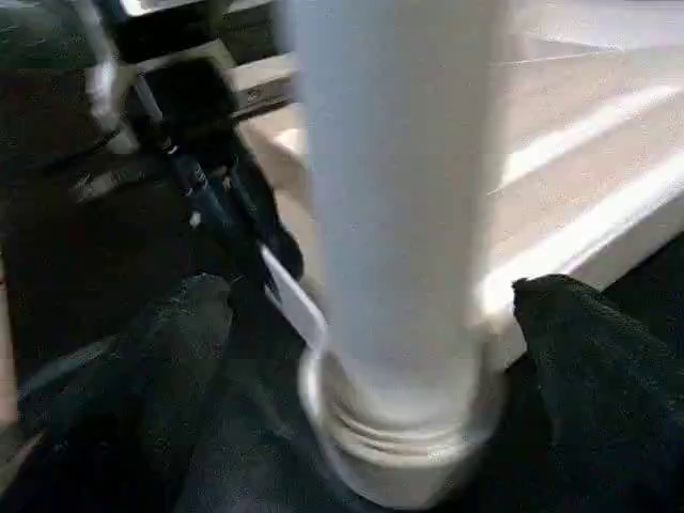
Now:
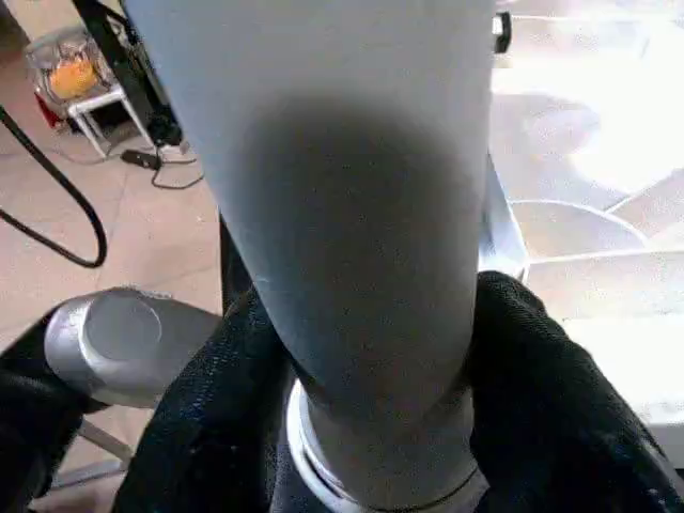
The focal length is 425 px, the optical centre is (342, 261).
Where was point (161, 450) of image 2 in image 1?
on the gripper
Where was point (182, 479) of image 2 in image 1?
on the gripper
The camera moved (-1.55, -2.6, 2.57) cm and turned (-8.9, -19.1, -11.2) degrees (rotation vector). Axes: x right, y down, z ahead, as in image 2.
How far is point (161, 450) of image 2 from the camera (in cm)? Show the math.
In image 1: it moves with the camera, so can't triangulate
Estimated depth ~ 6.3 cm
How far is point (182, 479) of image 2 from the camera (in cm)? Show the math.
In image 1: it moves with the camera, so can't triangulate
Estimated depth ~ 6.0 cm
